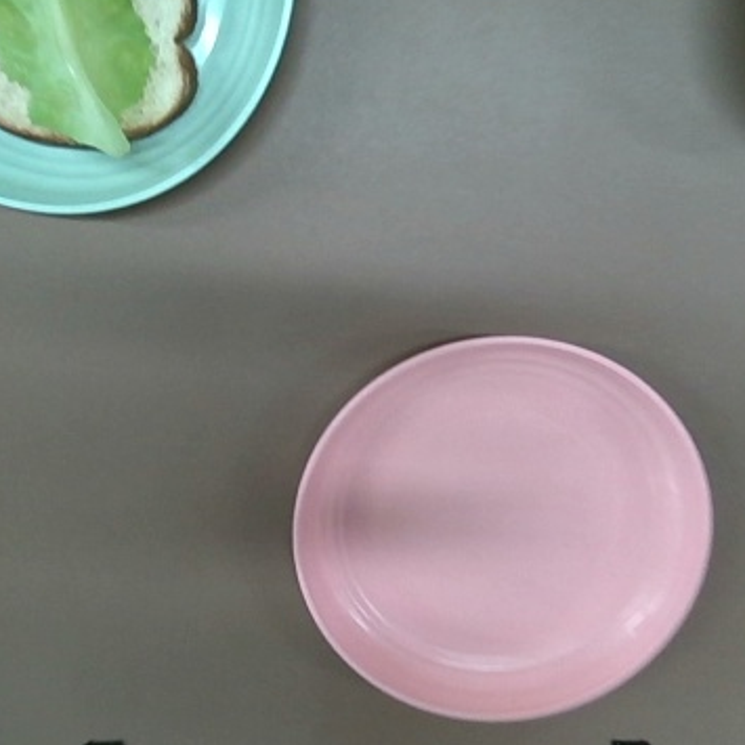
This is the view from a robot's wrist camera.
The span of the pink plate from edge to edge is 7.8 in.
